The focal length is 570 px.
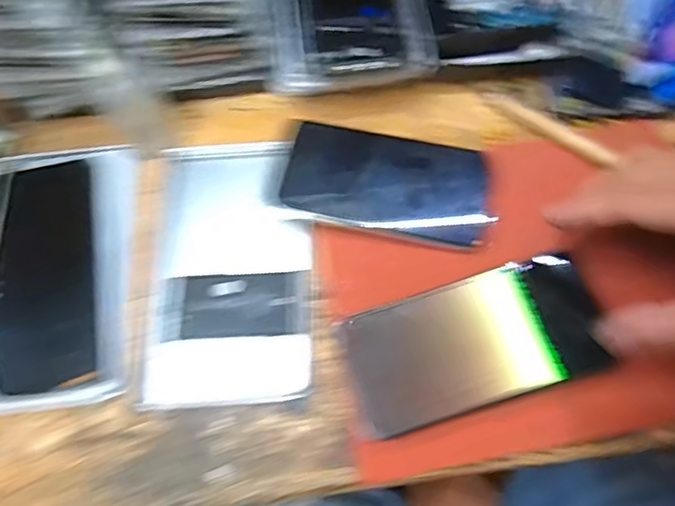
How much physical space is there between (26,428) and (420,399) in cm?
23.9

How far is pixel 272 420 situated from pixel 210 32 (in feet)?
0.851

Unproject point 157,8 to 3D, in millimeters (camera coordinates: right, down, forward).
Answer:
(-115, -157, 376)

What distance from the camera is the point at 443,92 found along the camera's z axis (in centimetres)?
43.6

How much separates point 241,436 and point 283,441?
0.084 ft

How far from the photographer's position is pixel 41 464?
349 mm

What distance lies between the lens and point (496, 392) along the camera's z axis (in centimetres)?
32.6

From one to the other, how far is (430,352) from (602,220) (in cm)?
12.1

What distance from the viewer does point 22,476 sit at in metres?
0.347

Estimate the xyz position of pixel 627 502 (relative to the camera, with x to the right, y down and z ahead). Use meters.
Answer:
(0.248, 0.212, 0.475)

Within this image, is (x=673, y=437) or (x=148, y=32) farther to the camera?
(x=148, y=32)

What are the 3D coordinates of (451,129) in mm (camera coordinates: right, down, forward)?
(85, -91, 421)

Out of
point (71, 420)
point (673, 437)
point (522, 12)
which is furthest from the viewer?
point (522, 12)

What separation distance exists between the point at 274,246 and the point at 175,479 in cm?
15.5

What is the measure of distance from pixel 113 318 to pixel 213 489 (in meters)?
0.124

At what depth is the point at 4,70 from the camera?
0.406 metres

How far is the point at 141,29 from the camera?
386 mm

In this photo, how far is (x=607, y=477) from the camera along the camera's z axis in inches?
19.39

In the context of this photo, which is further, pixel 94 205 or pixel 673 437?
pixel 94 205

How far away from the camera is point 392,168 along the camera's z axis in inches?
15.01

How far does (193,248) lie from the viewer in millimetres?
399

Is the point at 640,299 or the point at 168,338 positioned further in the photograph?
the point at 168,338

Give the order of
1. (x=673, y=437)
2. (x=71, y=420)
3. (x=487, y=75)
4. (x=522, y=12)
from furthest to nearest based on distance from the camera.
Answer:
(x=487, y=75)
(x=522, y=12)
(x=71, y=420)
(x=673, y=437)
